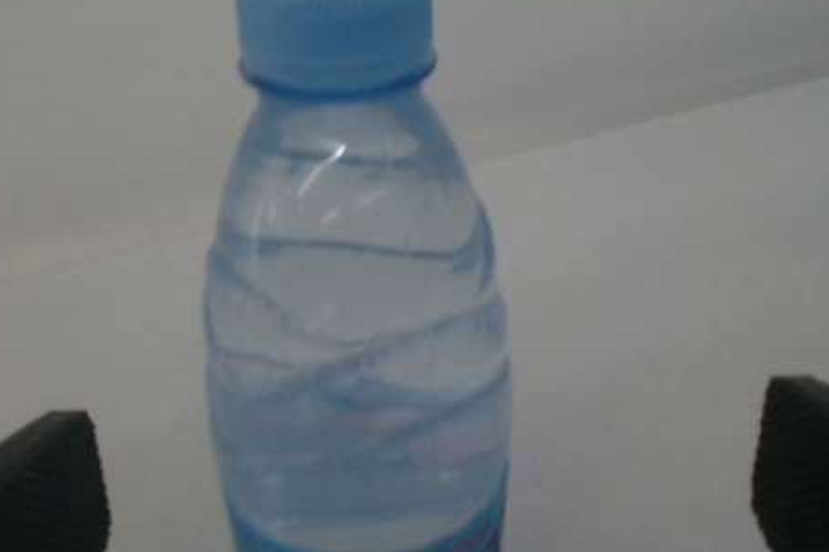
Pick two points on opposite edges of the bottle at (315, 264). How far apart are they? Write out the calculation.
Actual size ≈ 12.3 cm
Endpoints: (207, 264), (492, 264)
Size in the image = 492 - 207 = 285 px
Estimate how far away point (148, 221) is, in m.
0.415
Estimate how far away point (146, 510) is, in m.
0.252
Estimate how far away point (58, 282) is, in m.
0.346
